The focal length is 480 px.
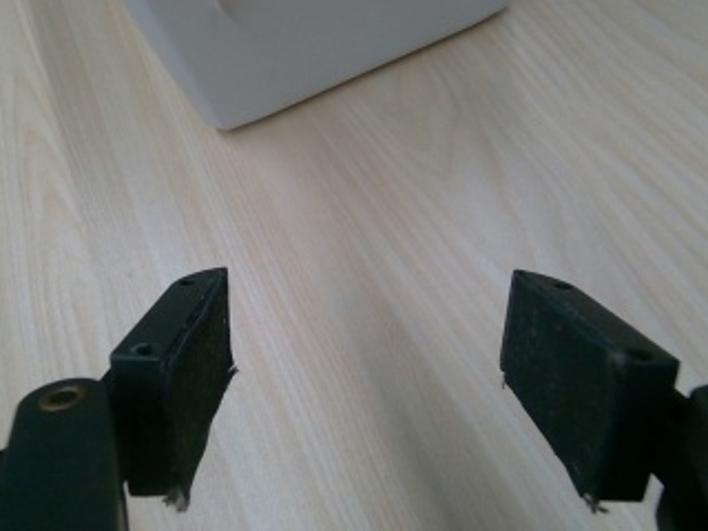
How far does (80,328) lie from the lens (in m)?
0.199

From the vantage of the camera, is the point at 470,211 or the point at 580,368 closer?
the point at 580,368

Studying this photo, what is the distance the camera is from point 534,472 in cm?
16.6

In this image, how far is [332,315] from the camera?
191 millimetres

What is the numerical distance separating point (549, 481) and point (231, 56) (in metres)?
0.189

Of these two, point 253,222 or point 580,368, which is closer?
point 580,368

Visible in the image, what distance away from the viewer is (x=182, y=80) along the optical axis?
18.4 centimetres

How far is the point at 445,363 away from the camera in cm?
18.1

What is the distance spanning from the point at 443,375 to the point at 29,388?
6.68 inches

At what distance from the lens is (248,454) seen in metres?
0.175

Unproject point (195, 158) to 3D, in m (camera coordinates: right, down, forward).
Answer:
(-0.075, -0.051, 0.222)

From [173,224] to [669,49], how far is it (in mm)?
231

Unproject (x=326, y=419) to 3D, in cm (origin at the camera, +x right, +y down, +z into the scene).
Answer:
(-1.0, 5.7, 17.7)

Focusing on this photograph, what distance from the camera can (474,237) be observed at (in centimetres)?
19.6

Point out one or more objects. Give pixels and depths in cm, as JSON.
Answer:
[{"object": "box", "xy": [295, 49], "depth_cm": 19.0}]

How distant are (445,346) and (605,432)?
11.0 cm

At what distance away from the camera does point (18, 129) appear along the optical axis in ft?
0.784

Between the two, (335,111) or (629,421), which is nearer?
(629,421)
